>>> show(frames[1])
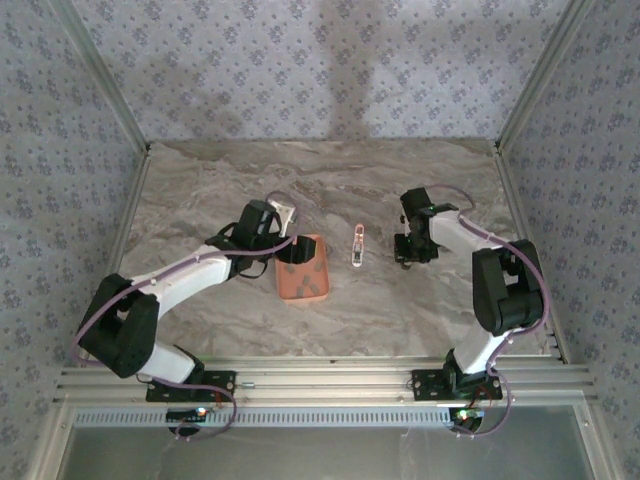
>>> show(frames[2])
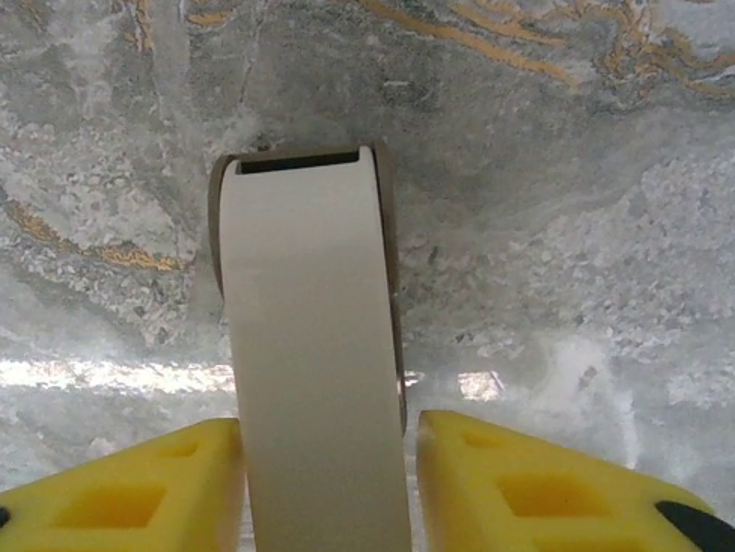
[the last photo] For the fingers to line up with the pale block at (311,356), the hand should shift 0.003 metres to the left.
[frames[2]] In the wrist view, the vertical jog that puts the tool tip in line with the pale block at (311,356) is 0.022 metres up.
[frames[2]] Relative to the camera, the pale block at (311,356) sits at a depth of 0.078 metres.
